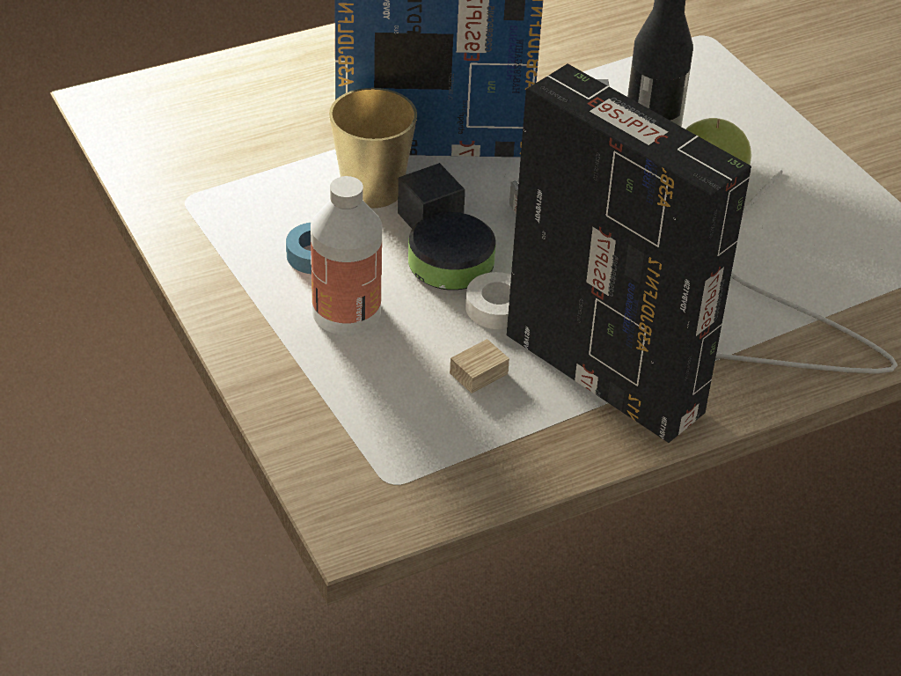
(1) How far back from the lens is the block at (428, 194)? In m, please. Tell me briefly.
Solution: Depth: 1.85 meters.
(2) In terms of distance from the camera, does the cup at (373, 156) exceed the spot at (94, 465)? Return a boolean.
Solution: false
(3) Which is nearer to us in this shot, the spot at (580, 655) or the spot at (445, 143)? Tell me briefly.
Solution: Going with the spot at (445, 143).
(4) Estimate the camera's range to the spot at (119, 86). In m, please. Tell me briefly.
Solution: Looks like 2.05 meters.
